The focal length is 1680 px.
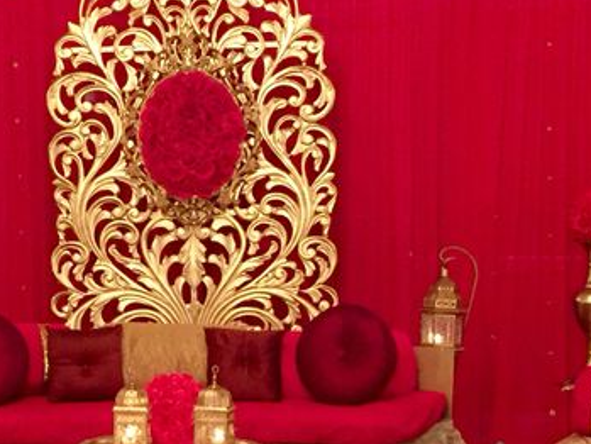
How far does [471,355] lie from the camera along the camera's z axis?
6.02m

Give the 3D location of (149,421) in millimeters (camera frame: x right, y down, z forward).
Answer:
(-352, 481, 4039)

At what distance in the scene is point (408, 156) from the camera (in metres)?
5.93

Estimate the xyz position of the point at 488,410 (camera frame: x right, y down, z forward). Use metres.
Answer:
(0.69, 0.67, 6.02)

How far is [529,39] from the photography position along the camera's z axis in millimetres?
5914

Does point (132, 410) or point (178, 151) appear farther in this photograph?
point (178, 151)

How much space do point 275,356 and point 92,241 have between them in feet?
3.07

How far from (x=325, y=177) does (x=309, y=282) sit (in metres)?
0.41

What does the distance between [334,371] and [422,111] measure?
1.25 metres

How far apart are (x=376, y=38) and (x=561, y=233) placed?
935 mm

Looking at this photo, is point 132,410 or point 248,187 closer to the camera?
point 132,410

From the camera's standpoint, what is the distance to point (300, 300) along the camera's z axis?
5.80 metres

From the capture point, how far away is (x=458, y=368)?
6.03 meters

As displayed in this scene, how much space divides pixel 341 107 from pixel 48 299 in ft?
4.10

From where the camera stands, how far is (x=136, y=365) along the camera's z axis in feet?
17.5

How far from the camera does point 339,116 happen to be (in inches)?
234

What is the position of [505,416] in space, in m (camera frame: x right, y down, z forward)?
(0.75, 0.69, 6.01)

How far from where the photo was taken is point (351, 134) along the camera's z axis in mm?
5952

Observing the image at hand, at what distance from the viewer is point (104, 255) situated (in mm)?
5842

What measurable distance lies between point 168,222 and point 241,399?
0.87m
